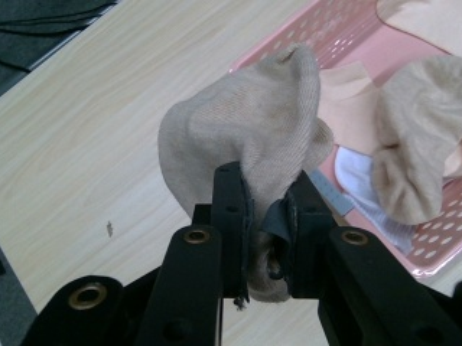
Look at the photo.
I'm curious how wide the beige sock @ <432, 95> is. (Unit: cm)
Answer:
roughly 7.0 cm
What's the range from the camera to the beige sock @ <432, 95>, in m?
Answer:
roughly 0.281 m
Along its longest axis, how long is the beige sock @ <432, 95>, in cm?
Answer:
roughly 14.8 cm
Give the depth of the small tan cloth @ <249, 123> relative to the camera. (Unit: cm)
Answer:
roughly 12.6 cm
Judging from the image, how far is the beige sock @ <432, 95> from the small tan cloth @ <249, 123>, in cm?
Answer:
roughly 23.8 cm
